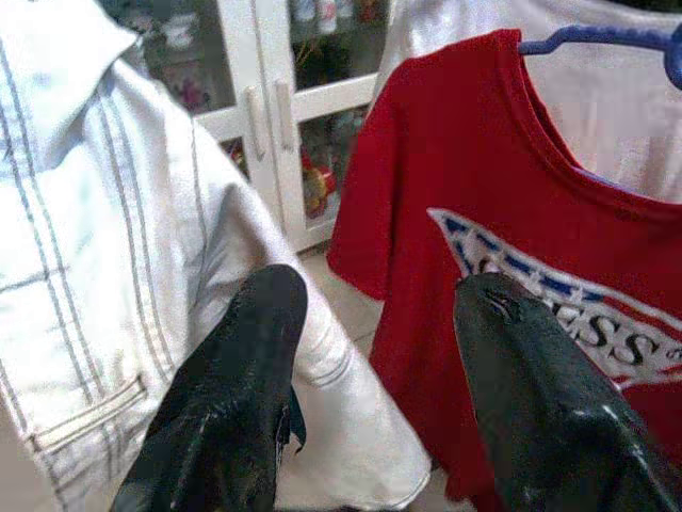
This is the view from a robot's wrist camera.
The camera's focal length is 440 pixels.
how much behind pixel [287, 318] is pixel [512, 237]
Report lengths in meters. 0.265
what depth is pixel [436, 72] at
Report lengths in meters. 0.326
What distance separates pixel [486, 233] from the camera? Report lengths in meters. 0.366
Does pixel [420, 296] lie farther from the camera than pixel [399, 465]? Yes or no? yes
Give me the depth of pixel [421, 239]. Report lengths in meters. 0.417
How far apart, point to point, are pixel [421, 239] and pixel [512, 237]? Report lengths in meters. 0.090
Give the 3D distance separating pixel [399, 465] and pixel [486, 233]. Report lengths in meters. 0.215
